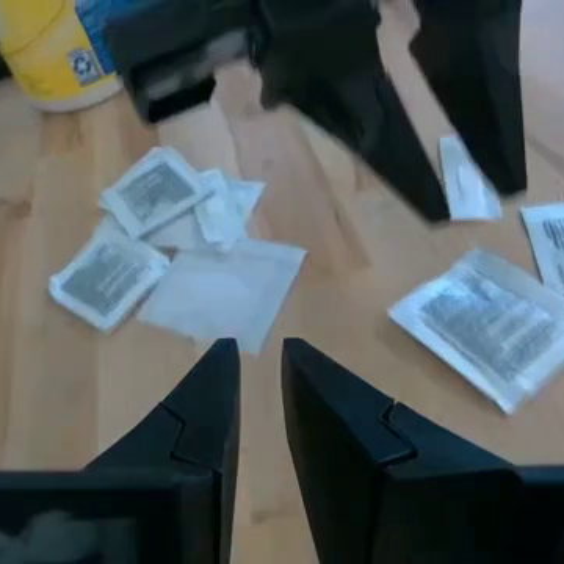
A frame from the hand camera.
Planning a pinch grasp on the white printed packet @ (x=503, y=329): how wide is it (centimetres)? -> 5.5
Give the depth of the white printed packet @ (x=503, y=329) relative to the camera. (in centimetres) -> 19.3
